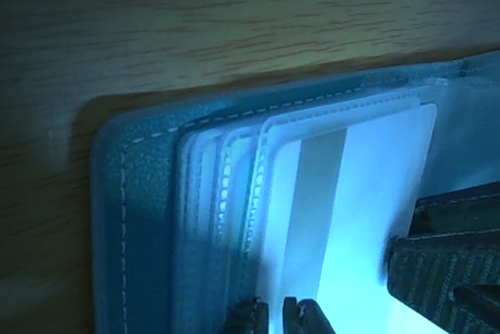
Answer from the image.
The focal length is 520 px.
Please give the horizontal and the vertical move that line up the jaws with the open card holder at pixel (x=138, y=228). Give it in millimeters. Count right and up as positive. -20, +27
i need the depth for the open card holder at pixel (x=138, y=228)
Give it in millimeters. 77
